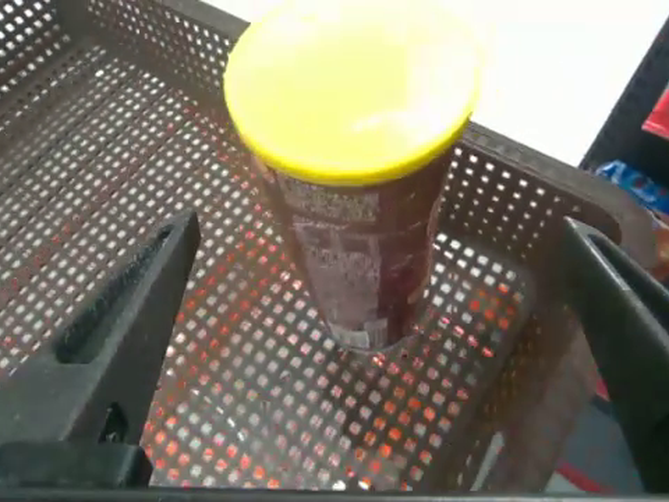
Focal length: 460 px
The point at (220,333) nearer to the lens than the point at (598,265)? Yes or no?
No.

